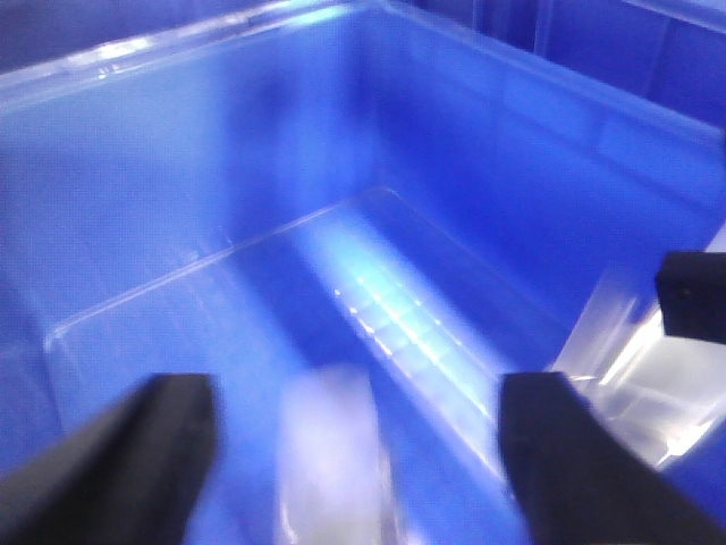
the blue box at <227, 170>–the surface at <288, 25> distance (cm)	11
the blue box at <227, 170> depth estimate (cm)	39
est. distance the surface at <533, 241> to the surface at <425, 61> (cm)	14
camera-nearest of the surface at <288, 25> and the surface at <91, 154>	surface at <91, 154>
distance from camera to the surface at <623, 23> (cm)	40
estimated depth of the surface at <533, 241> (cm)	36
